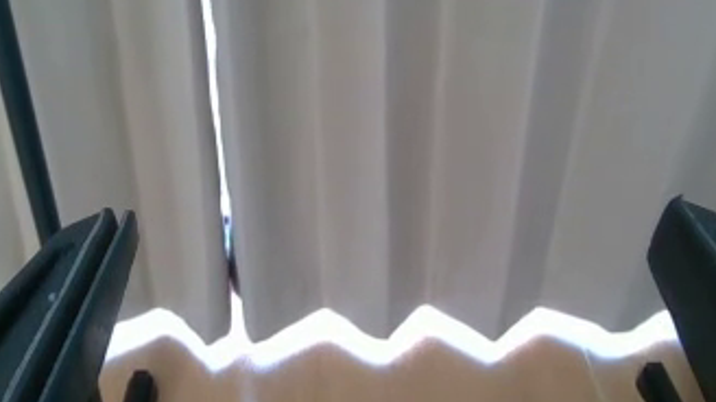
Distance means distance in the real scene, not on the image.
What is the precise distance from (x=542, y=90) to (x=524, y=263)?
0.263 m

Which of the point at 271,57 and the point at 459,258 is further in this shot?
the point at 459,258

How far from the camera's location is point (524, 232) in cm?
99.2

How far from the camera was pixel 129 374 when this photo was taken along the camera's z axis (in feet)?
3.280

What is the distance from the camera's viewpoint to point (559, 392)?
3.298 ft

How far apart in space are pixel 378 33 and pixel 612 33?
27.4 centimetres

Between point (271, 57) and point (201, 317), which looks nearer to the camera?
point (271, 57)

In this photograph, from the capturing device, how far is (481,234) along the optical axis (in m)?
1.011

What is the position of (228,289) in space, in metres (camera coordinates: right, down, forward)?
(-0.196, 0.130, 1.035)

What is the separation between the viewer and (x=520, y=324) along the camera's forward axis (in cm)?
109.4

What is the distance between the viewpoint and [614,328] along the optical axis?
1090 millimetres

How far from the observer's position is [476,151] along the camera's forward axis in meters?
0.941

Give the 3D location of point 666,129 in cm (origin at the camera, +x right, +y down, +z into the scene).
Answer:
(38.4, -8.8, 91.7)

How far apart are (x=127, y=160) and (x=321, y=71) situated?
283 mm

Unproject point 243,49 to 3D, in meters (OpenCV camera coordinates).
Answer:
(-0.137, -0.175, 0.839)

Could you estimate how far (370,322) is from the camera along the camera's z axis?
1068mm

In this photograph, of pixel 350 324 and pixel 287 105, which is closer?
pixel 287 105

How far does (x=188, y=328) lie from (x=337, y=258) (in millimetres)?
259

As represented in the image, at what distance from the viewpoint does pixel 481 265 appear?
1.036 m

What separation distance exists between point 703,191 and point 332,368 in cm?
56.4

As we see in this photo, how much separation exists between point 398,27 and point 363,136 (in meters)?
0.147
